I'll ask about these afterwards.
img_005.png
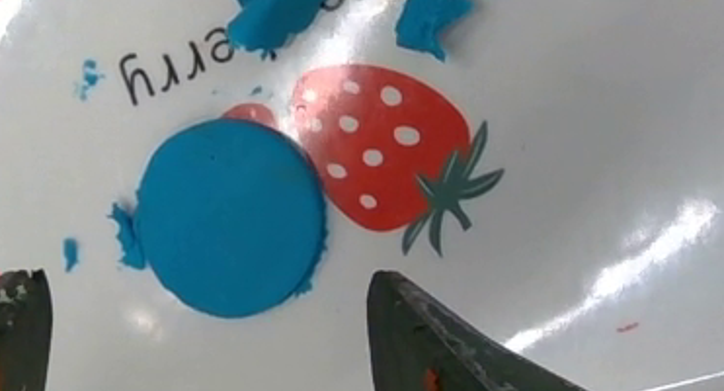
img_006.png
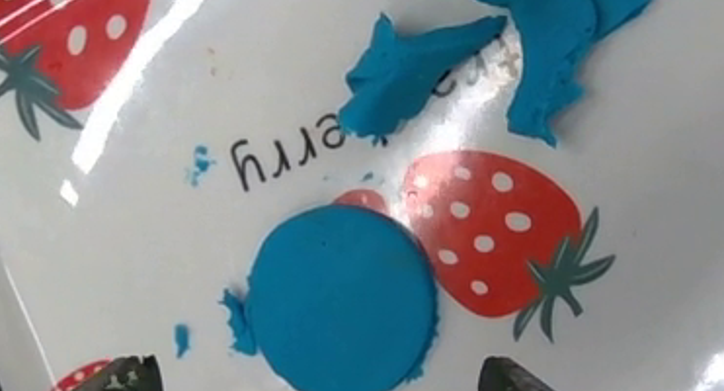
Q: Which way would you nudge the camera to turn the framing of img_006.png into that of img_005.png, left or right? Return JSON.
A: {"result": "right"}
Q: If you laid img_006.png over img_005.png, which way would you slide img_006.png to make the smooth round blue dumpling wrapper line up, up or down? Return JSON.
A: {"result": "up"}
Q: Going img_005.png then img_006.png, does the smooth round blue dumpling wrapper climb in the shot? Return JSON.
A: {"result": "no"}
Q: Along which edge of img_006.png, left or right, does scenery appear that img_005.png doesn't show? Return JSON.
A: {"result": "left"}
